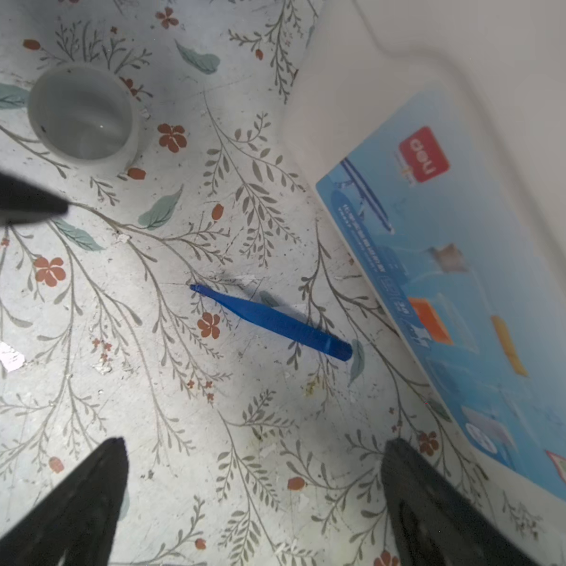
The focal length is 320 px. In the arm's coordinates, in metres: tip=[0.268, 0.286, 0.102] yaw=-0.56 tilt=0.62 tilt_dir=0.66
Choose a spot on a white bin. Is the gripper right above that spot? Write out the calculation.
White bin: pixel (555, 146)
Where the gripper would land: (215, 387)
Gap right in the image ≈ 0.058 m
Gap up in the image ≈ 0.074 m
Image right, in the arm's axes = (cos(yaw), sin(yaw)) = (cos(-0.56), sin(-0.56)) = (0.847, -0.531)
Image up, in the arm's axes = (-sin(yaw), cos(yaw)) = (0.531, 0.847)
Move = gap right × image right + gap up × image up = 0.058 × (0.847, -0.531) + 0.074 × (0.531, 0.847) = (0.088, 0.032) m
Goal = tip + move = (0.268, 0.286) + (0.088, 0.032) = (0.356, 0.318) m
Distance to move = √(0.088² + 0.032²) = 0.094 m
Lined up (within 0.02 m)? 0.094 ≥ 0.02, so no
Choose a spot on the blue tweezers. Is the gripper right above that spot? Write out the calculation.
Blue tweezers: pixel (271, 321)
Where the gripper would land: (215, 387)
Gap right in the image ≈ 0.029 m
Gap up in the image ≈ 0.035 m
Image right, in the arm's axes = (cos(yaw), sin(yaw)) = (cos(-0.56), sin(-0.56)) = (0.847, -0.531)
Image up, in the arm's axes = (-sin(yaw), cos(yaw)) = (0.531, 0.847)
Move = gap right × image right + gap up × image up = 0.029 × (0.847, -0.531) + 0.035 × (0.531, 0.847) = (0.043, 0.014) m
Goal = tip + move = (0.268, 0.286) + (0.043, 0.014) = (0.311, 0.300) m
Distance to move = √(0.043² + 0.014²) = 0.045 m
Lined up (within 0.02 m)? 0.045 ≥ 0.02, so no
